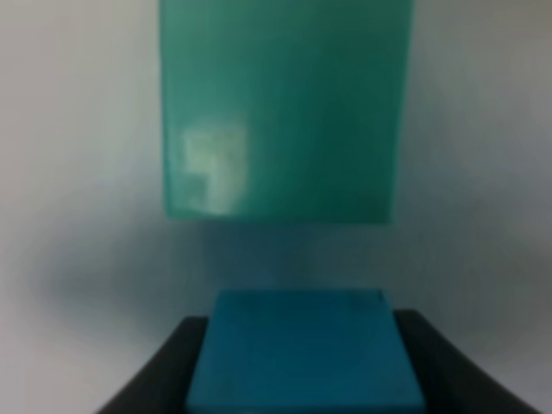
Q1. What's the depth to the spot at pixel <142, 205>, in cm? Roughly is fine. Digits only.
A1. 14

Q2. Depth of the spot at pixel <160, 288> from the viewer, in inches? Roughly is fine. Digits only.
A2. 6

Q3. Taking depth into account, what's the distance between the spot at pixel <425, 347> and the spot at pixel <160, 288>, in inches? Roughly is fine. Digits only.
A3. 3

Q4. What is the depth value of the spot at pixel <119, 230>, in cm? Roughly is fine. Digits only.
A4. 14

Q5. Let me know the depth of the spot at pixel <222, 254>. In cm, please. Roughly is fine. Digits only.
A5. 14

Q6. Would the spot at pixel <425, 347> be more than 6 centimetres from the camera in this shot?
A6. yes

